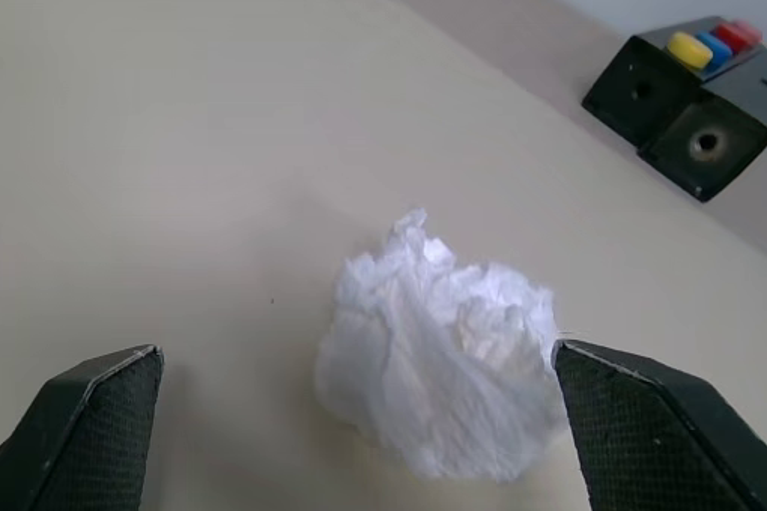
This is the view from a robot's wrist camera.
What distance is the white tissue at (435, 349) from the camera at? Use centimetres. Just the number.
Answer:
10.6
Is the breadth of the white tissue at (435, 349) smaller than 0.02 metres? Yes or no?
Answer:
No
